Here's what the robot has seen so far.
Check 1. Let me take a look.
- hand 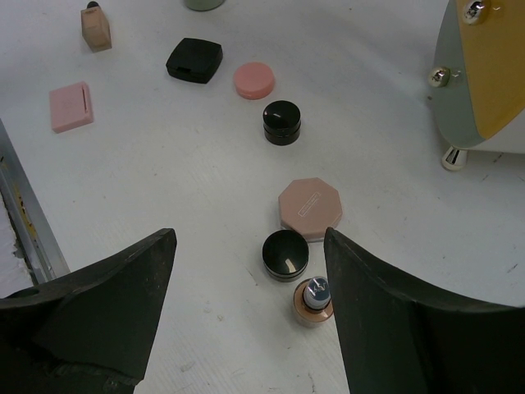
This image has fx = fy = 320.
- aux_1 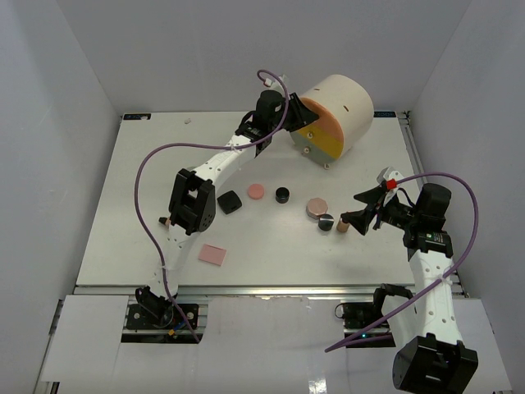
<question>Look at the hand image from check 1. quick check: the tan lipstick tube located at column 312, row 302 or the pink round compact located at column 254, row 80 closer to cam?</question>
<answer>The tan lipstick tube.</answer>
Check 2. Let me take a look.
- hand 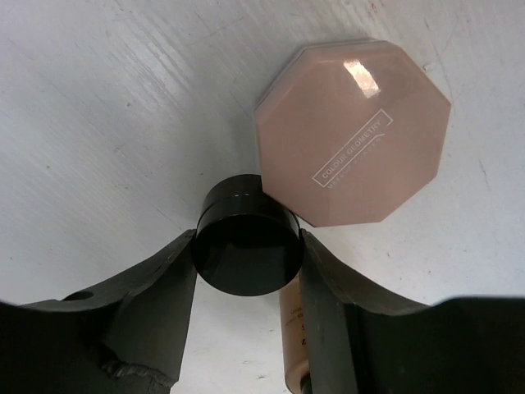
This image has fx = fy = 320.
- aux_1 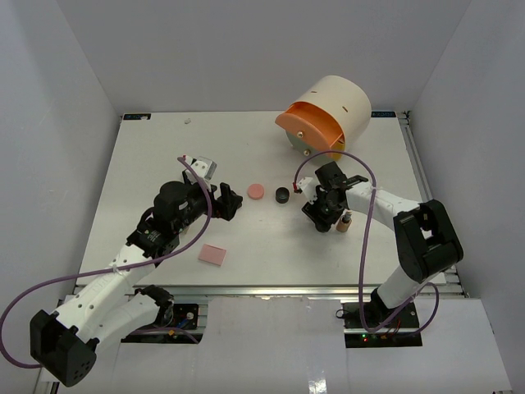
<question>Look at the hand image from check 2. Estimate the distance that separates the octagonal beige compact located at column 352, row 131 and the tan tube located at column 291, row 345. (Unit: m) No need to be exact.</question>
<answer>0.10 m.</answer>
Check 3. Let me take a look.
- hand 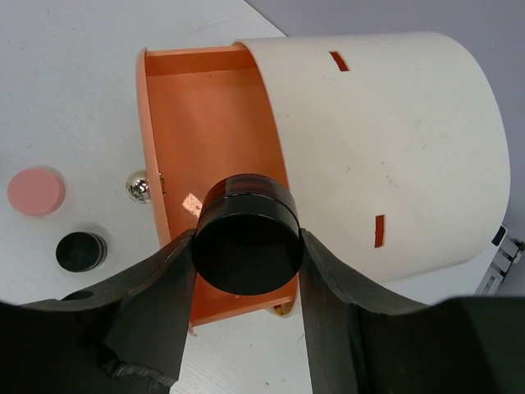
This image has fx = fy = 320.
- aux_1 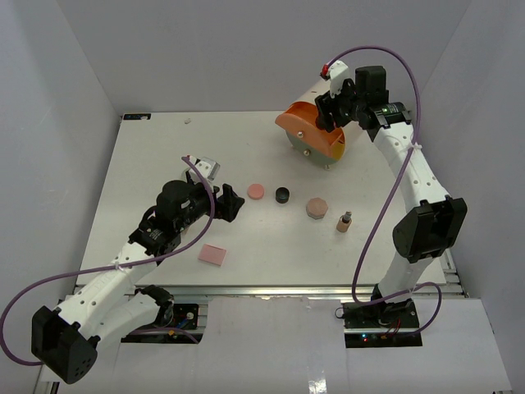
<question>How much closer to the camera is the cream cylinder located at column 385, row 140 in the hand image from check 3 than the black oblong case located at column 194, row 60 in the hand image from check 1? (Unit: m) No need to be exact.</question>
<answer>0.25 m.</answer>
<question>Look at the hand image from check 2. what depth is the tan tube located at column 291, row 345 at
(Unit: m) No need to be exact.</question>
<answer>0.15 m.</answer>
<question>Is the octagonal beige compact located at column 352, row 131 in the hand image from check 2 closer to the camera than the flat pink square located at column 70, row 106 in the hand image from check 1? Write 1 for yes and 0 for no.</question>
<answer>1</answer>
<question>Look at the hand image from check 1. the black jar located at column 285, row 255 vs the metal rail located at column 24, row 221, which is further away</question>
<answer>The metal rail.</answer>
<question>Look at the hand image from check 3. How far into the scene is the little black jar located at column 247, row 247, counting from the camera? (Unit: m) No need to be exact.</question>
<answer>0.13 m.</answer>
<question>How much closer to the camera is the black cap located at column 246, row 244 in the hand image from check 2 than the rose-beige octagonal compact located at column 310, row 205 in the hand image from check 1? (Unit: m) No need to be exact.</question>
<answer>0.21 m.</answer>
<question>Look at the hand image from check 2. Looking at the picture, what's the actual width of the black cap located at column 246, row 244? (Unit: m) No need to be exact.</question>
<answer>0.05 m.</answer>
